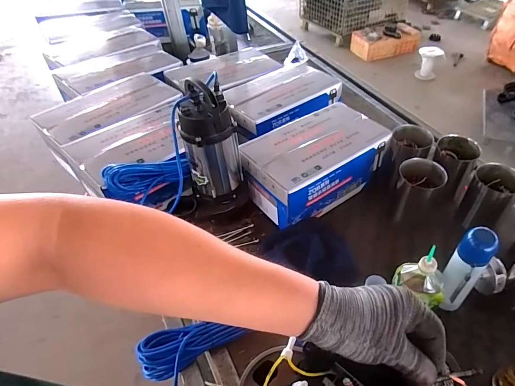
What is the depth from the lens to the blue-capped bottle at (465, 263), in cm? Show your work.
Opposite edges: (492, 230), (440, 308)
Actual size parallel to the image plane: about 20.1 cm
Size in pixels = sqrt((492 - 440)^2 + (308 - 230)^2) = 94 px
Focal length: about 340 px
Depth = focal length * actual size / size in pixels = 340 * 20.1 / 94 = 72.7 cm
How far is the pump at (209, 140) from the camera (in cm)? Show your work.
Opposite edges: (191, 78), (224, 202)
Actual size parallel to the image plane: about 31.8 cm
Size in pixels = sqrt((224 - 191)^2 + (202 - 78)^2) = 128 px
Depth = focal length * actual size / size in pixels = 340 * 31.8 / 128 = 84.5 cm
